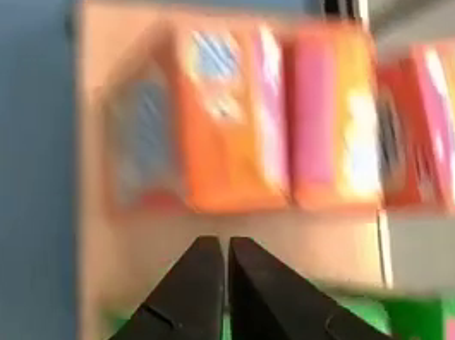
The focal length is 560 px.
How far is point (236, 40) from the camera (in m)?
0.204
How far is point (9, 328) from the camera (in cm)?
32.2
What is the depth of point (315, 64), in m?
0.211
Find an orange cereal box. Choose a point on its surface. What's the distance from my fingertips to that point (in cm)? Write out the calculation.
Where the fingertips would meet: at (235, 268), depth ≈ 10.9 cm
Orange cereal box: at (447, 169), depth ≈ 23.3 cm
Ahead = object depth − fingertip depth = 23.3 − 10.9 = 12.4 cm
Right of the fingertips ≈ 10.1 cm
Down from the fingertips ≈ -2.0 cm
Total distance = √(ahead² + right² + down²) = √(12.4² + 10.1² + (-2.0)²) = 16.1 cm
